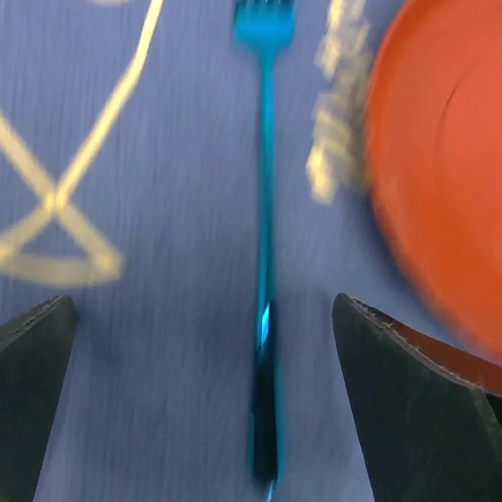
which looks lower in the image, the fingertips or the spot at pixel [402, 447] the spot at pixel [402, 447]
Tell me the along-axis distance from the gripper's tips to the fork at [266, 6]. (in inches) 4.1
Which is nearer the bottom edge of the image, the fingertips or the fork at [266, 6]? the fingertips
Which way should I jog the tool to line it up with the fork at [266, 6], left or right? right
